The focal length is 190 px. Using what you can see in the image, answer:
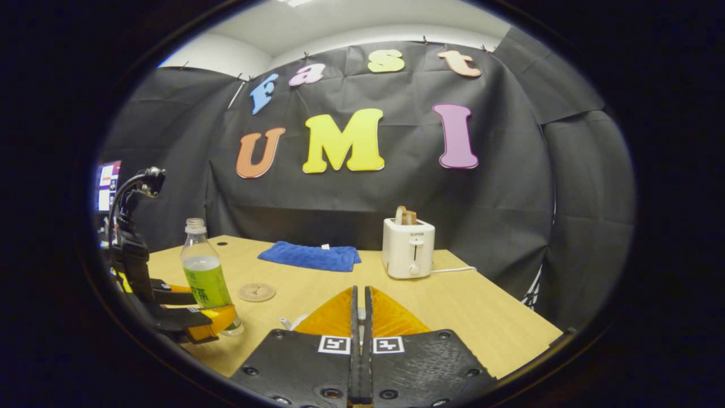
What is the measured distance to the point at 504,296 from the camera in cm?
30.2

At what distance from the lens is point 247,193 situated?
86.9cm

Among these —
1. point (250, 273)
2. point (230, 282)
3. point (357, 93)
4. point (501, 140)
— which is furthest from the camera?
point (357, 93)

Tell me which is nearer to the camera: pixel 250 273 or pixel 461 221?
pixel 250 273

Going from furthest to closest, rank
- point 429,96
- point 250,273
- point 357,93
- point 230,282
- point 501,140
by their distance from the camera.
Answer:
point 357,93
point 429,96
point 501,140
point 250,273
point 230,282

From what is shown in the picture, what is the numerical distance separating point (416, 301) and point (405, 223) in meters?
0.274

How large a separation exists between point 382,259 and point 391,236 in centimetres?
17.2

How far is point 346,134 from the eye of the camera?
726 mm

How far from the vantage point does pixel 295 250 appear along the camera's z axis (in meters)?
0.676

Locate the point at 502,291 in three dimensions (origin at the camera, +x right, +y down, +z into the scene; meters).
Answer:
(0.353, 0.195, 0.328)

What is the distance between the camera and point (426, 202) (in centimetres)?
68.4

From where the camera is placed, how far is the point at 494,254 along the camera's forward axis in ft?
2.052

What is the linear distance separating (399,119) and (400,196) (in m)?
0.376

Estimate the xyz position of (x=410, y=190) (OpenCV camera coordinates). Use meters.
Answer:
(0.193, -0.137, 0.687)

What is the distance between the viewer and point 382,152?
0.694 metres

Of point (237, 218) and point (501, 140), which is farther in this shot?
point (237, 218)

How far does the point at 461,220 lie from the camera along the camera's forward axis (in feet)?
2.199

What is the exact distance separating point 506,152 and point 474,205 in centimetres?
31.2

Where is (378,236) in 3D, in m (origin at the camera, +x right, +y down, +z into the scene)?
(0.074, 0.066, 0.748)

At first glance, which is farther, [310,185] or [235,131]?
[235,131]

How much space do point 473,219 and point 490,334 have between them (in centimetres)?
56.1

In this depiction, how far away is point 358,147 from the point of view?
0.718 m

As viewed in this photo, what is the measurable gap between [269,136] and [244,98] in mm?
673
